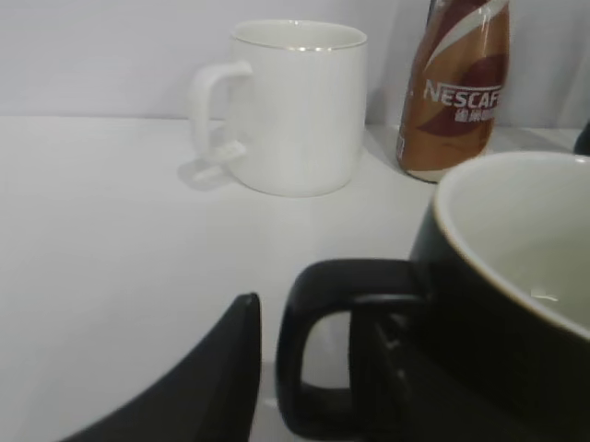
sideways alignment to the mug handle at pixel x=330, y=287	6mm right
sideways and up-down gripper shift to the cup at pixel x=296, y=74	3mm left / 52mm up
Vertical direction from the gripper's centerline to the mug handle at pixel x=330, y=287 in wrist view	Up
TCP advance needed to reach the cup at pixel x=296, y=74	142mm
